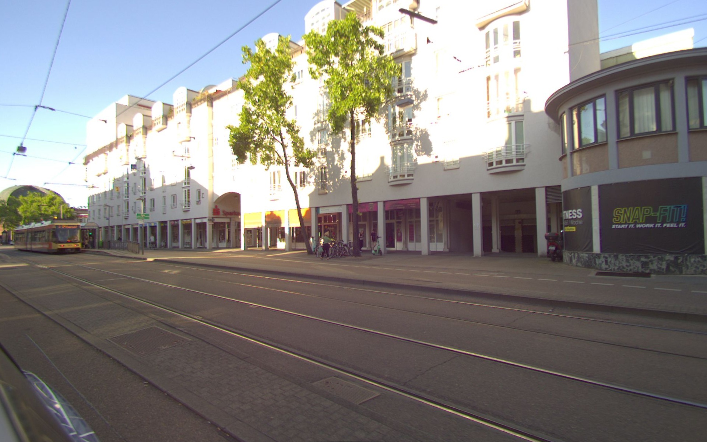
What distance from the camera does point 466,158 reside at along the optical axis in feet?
68.3

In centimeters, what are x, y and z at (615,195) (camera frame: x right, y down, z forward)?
(904, -81, 1241)

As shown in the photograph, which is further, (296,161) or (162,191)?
(162,191)

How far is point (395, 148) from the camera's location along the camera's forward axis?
23844mm

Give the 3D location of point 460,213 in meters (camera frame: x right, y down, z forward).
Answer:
(7.97, -0.44, 26.09)

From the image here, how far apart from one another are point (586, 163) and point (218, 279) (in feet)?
46.9

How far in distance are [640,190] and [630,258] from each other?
2173 millimetres

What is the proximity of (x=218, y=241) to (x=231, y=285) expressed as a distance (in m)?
34.6

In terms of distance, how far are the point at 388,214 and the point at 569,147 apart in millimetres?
14939

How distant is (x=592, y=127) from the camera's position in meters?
13.5

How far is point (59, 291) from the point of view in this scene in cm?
1036

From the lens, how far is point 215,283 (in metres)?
12.6

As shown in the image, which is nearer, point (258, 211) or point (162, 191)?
point (258, 211)

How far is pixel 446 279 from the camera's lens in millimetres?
11905

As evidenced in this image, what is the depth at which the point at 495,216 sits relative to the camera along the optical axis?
74.1ft

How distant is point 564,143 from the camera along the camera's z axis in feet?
48.7

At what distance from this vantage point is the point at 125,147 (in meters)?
55.5

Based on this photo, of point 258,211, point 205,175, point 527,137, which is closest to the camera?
point 527,137

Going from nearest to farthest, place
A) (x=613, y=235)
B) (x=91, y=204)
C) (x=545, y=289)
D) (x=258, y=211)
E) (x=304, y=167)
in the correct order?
1. (x=545, y=289)
2. (x=613, y=235)
3. (x=304, y=167)
4. (x=258, y=211)
5. (x=91, y=204)

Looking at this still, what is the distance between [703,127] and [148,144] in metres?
56.1

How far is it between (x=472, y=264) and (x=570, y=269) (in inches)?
175

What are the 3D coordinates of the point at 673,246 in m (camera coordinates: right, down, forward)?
(10.08, 0.82, 11.39)
